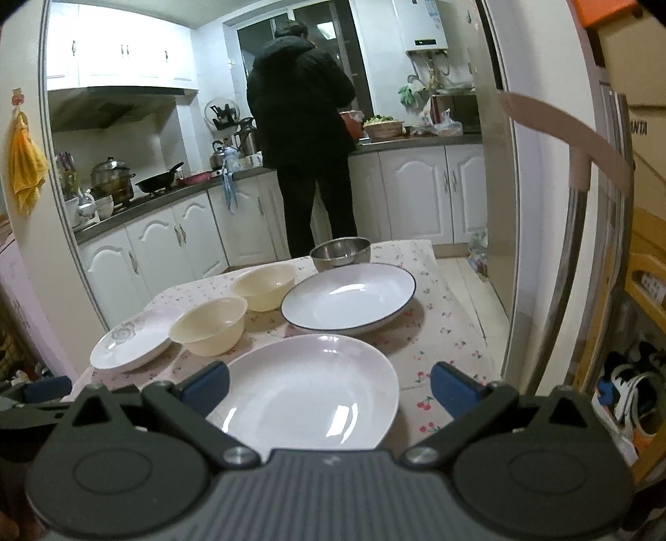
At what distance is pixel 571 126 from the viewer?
0.142m

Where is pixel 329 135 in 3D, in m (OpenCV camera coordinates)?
(-0.014, -0.699, 1.270)

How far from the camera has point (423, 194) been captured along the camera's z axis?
1.548m

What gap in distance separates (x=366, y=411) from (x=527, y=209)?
1.463 feet

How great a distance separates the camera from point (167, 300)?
20.80 inches

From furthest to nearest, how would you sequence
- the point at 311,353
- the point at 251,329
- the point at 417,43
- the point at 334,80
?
the point at 417,43 > the point at 334,80 > the point at 251,329 > the point at 311,353

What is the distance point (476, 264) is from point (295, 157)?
1024mm

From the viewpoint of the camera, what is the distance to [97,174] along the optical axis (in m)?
1.212

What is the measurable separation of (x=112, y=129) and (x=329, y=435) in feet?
7.128

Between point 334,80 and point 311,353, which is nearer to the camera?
point 311,353

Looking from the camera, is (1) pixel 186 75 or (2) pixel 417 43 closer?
(2) pixel 417 43

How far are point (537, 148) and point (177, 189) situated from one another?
1846 mm

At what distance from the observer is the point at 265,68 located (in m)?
1.106

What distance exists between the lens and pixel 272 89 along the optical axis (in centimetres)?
115.3

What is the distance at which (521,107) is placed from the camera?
0.152m

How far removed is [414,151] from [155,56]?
173.4 centimetres

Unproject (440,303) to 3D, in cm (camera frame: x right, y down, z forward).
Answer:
(11.4, 1.2, 31.7)

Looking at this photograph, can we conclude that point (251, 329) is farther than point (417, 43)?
No

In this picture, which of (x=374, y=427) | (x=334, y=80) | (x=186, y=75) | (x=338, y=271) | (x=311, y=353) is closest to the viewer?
(x=374, y=427)

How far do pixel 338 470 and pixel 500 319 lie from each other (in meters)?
1.235

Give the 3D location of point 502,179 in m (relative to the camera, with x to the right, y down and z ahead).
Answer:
(0.602, -0.399, 0.938)

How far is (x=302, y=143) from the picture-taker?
1.271 m

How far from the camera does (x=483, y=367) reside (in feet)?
0.715
